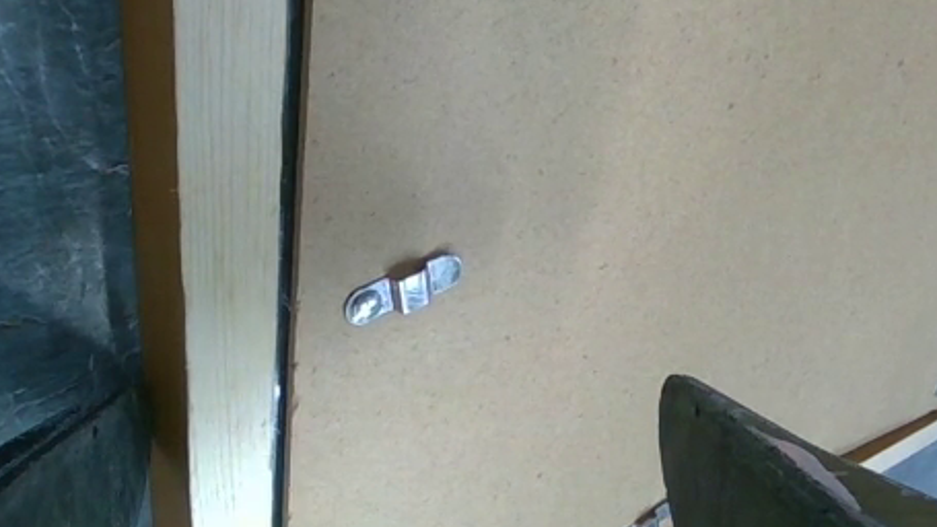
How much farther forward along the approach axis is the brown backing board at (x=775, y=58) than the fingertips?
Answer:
roughly 8.7 cm
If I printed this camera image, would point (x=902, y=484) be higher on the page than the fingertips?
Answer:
no
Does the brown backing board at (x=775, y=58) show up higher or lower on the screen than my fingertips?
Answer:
higher
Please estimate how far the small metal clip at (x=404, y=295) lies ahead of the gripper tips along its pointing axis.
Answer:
roughly 2.6 cm
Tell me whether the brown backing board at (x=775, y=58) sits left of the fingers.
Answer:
no
